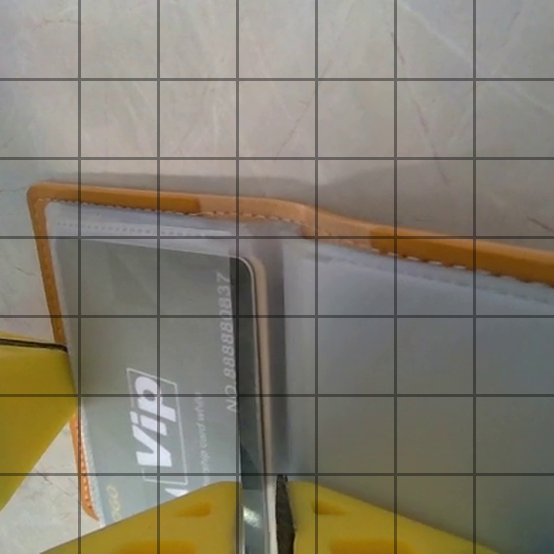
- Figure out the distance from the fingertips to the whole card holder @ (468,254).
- 5.6 cm
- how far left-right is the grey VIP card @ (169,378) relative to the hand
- 1.7 cm left
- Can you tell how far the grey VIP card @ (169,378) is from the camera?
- 9.6 cm
